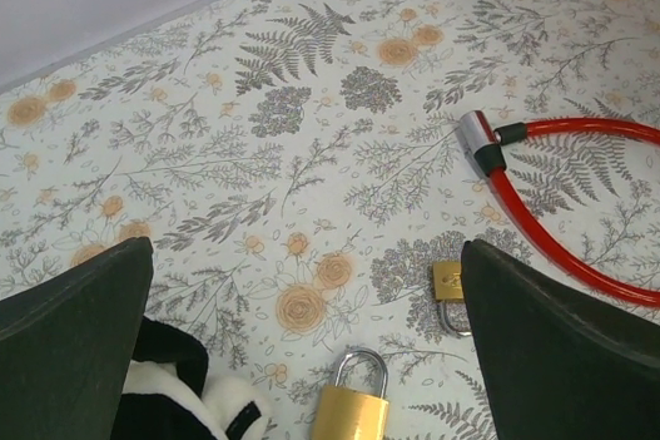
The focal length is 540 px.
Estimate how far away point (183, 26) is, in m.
0.601
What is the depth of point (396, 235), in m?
0.452
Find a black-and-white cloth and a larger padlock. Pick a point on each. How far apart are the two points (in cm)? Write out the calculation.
Black-and-white cloth: pixel (185, 401), depth ≈ 33.8 cm
Larger padlock: pixel (350, 411), depth ≈ 36.7 cm
Gap across the image ≈ 10.7 cm
Depth gap = 36.7 - 33.8 = 2.9 cm
Distance = √(gap across the image² + depth gap²) = √(10.7² + 2.9²) = 11.1 cm
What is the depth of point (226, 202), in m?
0.478
